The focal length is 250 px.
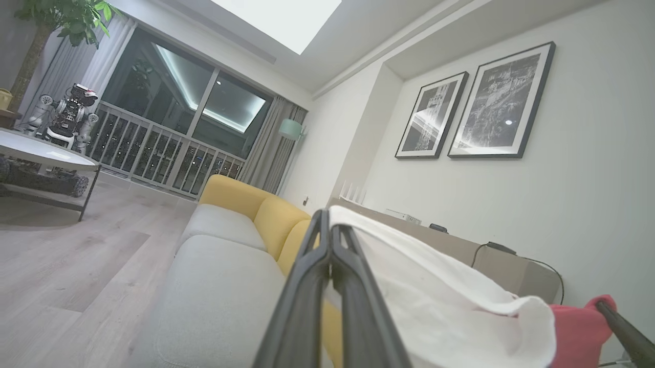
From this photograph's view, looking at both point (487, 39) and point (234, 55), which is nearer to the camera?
point (487, 39)

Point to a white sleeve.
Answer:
[440,312]

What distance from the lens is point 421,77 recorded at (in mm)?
2030

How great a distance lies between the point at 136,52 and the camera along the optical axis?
2.837 m

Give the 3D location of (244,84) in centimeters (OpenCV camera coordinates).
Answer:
(-110.9, -125.5, 336.2)

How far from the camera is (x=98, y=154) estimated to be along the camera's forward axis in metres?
2.748

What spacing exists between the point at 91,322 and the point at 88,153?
8.629 feet

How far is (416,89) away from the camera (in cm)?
203.8

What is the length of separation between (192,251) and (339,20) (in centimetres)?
216.0

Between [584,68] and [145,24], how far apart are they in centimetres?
374.9

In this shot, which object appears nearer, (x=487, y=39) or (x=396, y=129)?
(x=487, y=39)

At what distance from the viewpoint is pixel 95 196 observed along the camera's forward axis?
2.220 m

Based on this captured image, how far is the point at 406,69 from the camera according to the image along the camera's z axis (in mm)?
2105

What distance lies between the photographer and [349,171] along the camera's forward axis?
201.4 cm

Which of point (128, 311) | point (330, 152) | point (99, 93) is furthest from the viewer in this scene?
point (99, 93)

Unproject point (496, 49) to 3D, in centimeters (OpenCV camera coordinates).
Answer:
(105.2, -79.4, 151.1)

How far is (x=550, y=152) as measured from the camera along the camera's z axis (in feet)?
3.364

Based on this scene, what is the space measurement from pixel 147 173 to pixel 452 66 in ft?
10.974
